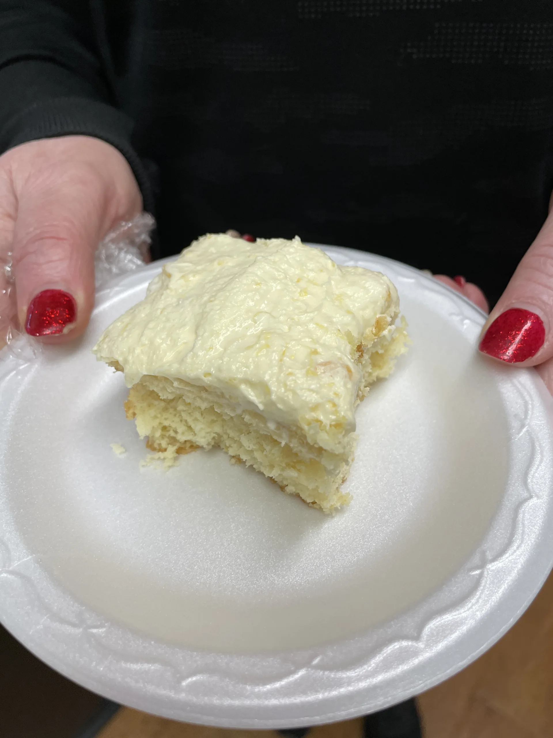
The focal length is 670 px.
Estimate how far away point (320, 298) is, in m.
0.203
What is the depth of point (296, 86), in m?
0.255
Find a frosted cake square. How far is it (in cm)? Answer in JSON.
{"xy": [257, 358], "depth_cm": 18.6}
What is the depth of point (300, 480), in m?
0.199
